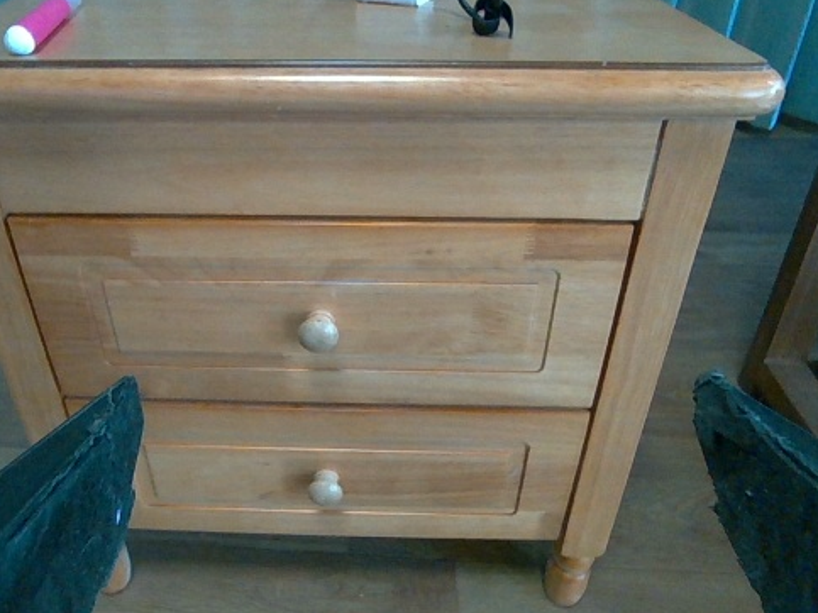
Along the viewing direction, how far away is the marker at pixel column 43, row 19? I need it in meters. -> Estimated at 0.383 m.
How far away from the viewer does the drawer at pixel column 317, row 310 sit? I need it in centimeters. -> About 42.3 cm from the camera.
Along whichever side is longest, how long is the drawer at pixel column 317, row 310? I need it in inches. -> Looks like 14.4 in.
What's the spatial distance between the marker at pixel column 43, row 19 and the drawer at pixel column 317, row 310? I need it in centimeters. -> Best guess: 23.4 cm.
